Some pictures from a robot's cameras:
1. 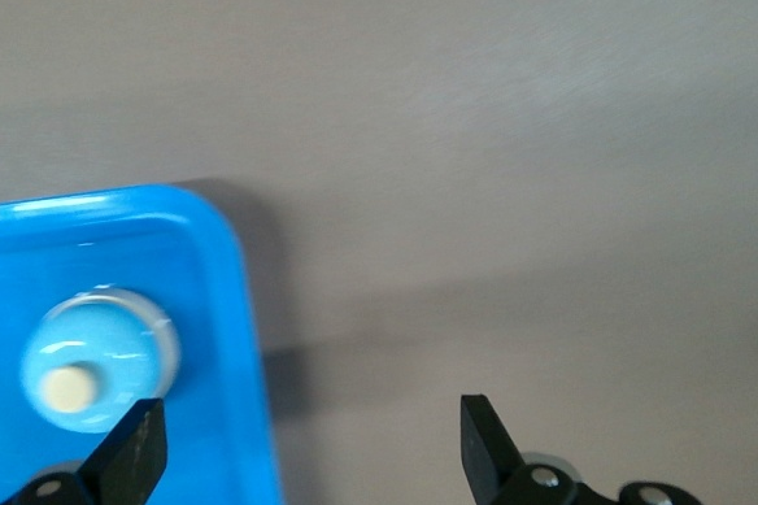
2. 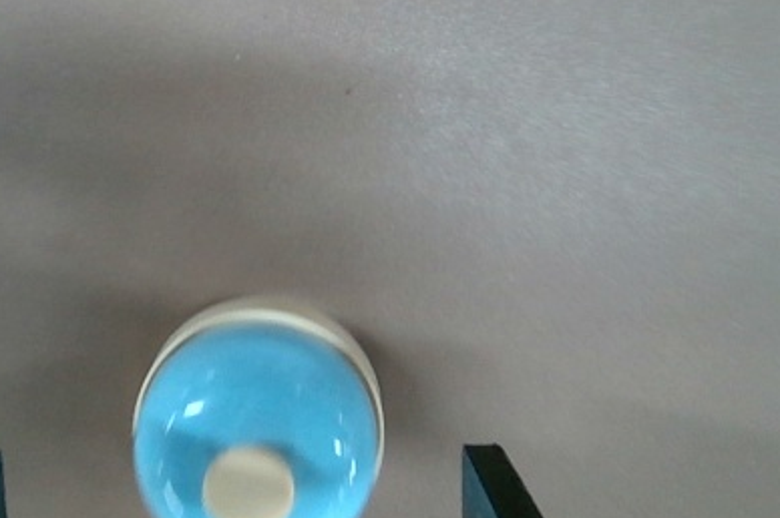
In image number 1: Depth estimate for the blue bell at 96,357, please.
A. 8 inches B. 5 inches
A

